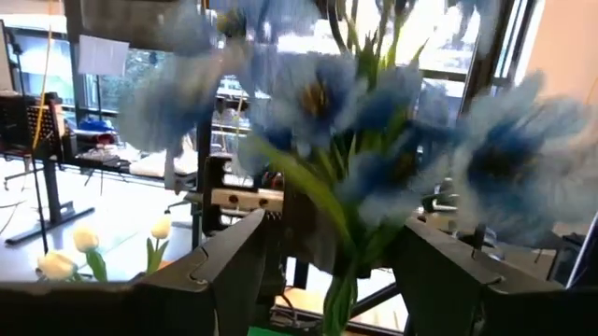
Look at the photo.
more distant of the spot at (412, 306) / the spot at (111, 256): The spot at (111, 256).
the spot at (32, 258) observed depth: 214cm.
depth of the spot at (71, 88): 319cm.
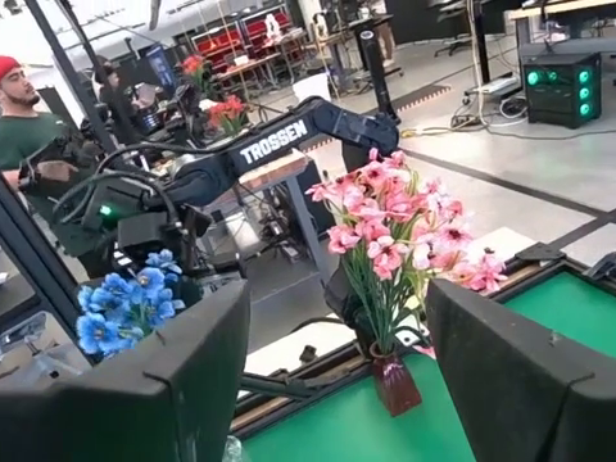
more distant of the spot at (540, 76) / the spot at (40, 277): The spot at (540, 76).
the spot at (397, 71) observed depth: 587cm.
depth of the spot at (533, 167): 278cm.
